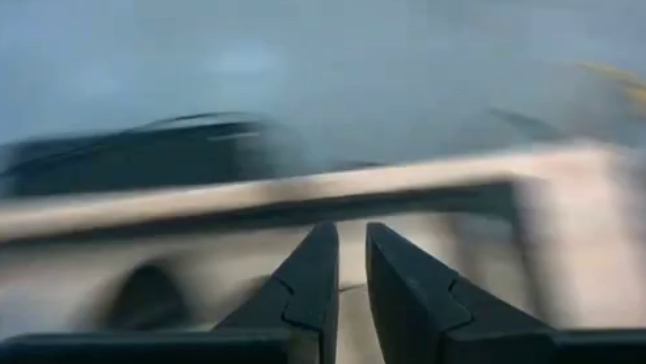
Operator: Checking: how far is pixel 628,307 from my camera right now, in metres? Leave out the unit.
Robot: 0.386
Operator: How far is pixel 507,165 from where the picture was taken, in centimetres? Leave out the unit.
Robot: 40.7
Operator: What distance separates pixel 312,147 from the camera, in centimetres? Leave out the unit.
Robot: 41.0
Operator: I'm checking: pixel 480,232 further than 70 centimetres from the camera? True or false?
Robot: false
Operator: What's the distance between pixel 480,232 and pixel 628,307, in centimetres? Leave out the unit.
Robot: 15.2
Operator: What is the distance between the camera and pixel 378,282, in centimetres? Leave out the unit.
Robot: 9.5
